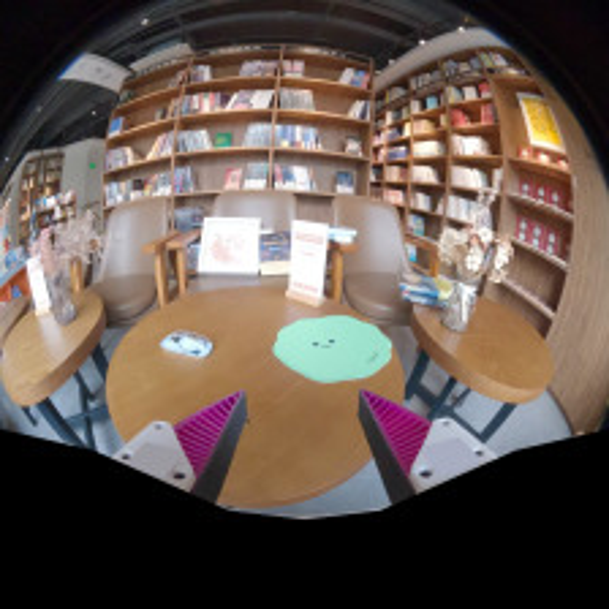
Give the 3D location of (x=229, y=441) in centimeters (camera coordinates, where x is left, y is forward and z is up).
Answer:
(4.0, 10.7, -7.4)

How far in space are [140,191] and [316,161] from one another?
69.14 inches

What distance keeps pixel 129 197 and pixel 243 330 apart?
216.9 centimetres

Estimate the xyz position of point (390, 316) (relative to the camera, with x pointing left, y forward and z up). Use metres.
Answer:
(-0.341, 0.909, -0.052)

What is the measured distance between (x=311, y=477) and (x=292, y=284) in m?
0.52

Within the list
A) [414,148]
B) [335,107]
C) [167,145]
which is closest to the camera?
[167,145]

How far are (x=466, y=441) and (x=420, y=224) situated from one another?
3399mm

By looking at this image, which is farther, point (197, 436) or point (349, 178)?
point (349, 178)

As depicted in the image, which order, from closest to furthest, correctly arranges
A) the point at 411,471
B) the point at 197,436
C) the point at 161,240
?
the point at 411,471 → the point at 197,436 → the point at 161,240

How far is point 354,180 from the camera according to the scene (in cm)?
214.6

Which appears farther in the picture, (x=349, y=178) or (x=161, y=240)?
(x=349, y=178)

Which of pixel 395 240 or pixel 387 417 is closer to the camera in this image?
pixel 387 417

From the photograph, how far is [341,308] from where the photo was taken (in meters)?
0.64

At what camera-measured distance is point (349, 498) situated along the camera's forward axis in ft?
1.86

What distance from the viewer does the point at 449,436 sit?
0.08m

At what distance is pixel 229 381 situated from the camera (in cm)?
37.0

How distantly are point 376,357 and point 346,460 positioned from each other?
0.24 meters

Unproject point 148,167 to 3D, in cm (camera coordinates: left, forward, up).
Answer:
(155.6, 166.3, 135.5)

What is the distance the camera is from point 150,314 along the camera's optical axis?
528 mm

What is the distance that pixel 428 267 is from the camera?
2820mm

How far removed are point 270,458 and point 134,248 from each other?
4.210 feet

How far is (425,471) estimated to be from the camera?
63 mm

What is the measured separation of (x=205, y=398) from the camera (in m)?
0.33
